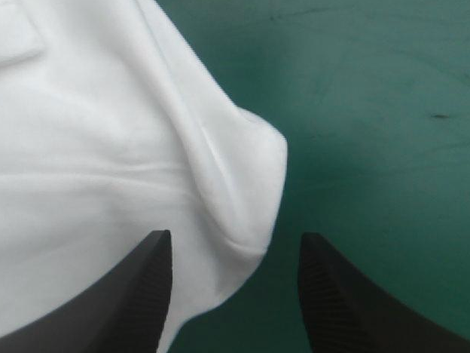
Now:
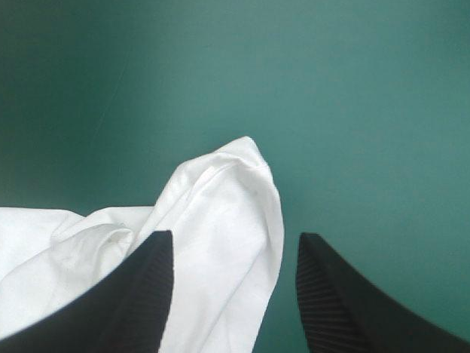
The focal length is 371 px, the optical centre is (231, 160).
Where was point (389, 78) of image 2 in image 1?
out of view
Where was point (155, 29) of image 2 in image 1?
out of view
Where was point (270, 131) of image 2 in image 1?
out of view
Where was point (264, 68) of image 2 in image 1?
out of view
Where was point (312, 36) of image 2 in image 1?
out of view
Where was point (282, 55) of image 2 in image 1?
out of view
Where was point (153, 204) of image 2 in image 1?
out of view
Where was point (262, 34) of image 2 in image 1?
out of view
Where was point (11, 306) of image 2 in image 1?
out of view
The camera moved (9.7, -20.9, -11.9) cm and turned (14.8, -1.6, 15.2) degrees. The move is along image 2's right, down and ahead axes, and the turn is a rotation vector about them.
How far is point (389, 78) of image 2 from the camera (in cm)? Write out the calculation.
Same point in image 1: out of view, so can't triangulate
Depth: about 24.3 cm
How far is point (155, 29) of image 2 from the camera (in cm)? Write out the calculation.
Same point in image 1: out of view, so can't triangulate
Depth: about 24.5 cm
